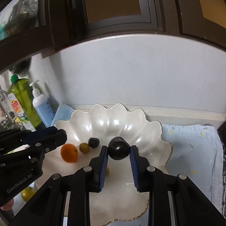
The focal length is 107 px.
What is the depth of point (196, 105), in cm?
24.3
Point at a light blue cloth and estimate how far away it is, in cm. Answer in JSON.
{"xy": [192, 144], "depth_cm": 21.9}
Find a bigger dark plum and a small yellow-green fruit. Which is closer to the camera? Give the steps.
Bigger dark plum: at (118, 150), depth: about 11.0 cm
Small yellow-green fruit: at (84, 147), depth: about 24.0 cm
Compare the depths: 11.0 < 24.0
Answer: bigger dark plum
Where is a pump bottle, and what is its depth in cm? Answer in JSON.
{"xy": [40, 104], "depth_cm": 28.2}
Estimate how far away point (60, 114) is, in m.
0.33
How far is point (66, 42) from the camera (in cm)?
22.5
